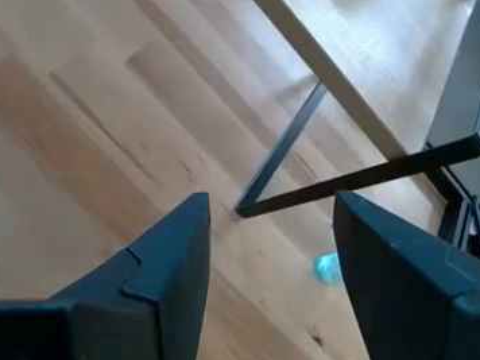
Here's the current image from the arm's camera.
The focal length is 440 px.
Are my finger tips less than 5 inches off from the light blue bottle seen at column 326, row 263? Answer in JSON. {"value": false}
